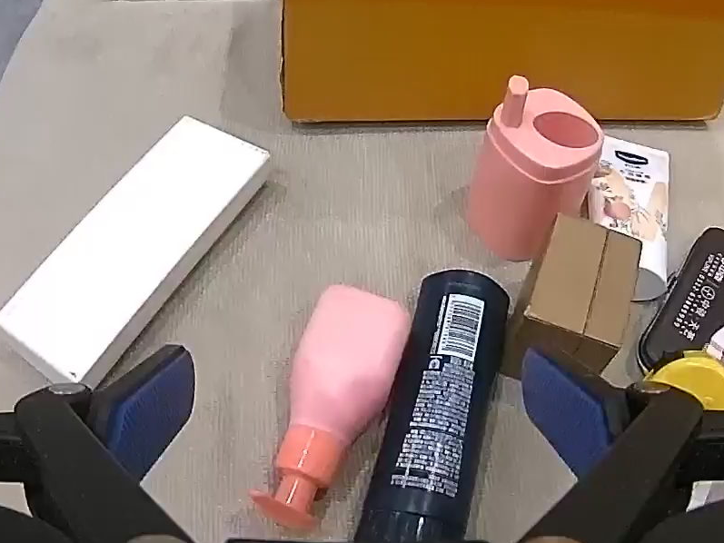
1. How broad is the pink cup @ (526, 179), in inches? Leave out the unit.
2.2
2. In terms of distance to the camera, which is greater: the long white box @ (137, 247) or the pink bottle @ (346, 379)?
long white box
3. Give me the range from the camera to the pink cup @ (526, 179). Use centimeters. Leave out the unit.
30.3
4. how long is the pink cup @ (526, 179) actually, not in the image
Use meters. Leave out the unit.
0.088
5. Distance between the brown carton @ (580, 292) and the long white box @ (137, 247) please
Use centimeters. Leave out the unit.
19.7
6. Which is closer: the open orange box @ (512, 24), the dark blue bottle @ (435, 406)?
dark blue bottle
